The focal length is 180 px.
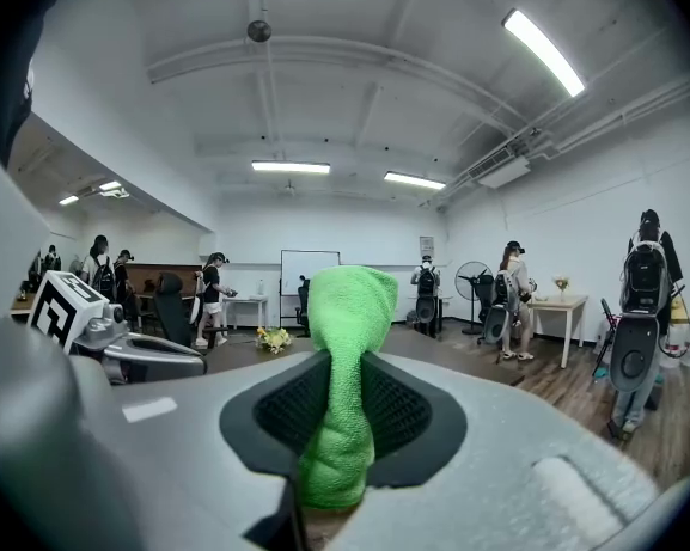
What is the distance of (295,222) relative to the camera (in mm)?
3659

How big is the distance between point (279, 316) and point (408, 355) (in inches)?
130.91

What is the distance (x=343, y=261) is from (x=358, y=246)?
0.456 m

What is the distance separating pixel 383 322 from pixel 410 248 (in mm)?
4415

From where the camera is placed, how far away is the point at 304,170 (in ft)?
7.959

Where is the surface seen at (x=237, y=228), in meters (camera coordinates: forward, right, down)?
(3.419, -2.282, -0.961)

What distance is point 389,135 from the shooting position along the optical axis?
7.785 ft

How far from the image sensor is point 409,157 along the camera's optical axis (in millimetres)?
2840

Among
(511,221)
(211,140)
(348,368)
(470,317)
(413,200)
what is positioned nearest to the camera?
(348,368)

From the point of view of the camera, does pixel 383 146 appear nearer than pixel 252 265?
Yes

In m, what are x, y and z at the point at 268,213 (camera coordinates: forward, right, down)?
(3.550, -1.639, -1.312)

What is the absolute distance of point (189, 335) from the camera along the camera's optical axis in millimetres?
1229

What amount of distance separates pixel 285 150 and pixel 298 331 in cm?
341.3

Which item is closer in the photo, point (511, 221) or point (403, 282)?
point (511, 221)

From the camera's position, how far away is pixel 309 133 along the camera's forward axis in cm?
230.5

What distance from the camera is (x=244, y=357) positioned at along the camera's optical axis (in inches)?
28.37

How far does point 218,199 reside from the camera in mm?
3188

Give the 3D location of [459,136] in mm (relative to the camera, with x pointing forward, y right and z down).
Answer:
(2186, 1905, -2263)

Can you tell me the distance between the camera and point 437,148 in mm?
2554

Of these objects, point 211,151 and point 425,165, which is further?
point 425,165

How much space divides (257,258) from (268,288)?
0.659 meters

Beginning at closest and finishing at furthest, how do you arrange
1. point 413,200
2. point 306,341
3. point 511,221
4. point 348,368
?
1. point 348,368
2. point 306,341
3. point 511,221
4. point 413,200

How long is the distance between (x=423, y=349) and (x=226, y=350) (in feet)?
3.164
